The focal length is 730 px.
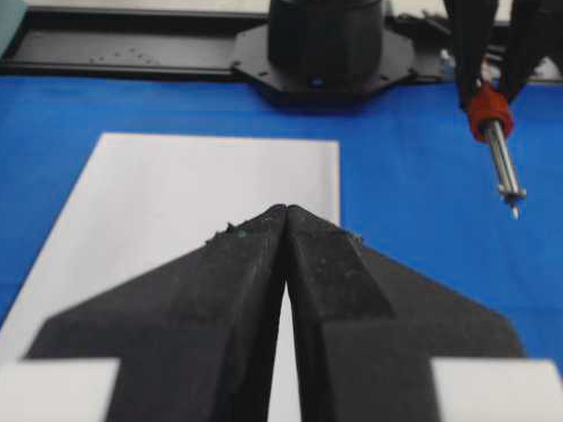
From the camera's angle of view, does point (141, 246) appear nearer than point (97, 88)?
Yes

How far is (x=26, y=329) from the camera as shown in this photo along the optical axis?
441 mm

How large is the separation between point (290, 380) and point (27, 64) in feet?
1.649

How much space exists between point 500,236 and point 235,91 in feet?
1.029

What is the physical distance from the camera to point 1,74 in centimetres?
75.0

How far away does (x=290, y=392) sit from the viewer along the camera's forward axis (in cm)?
40.1

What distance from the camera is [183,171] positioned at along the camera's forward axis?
59.6cm

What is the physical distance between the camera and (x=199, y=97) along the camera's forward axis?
71.3cm

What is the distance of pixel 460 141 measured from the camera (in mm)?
649

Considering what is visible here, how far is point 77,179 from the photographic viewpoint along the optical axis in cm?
58.4

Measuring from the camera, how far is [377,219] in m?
0.546

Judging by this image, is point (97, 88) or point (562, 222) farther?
point (97, 88)

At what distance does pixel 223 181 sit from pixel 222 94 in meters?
0.166

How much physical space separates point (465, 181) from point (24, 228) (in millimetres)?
346

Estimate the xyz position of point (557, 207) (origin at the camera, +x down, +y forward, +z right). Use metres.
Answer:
(-0.003, 0.566, 0.215)

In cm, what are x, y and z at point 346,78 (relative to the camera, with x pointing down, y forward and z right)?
(-12.9, 70.1, 6.3)
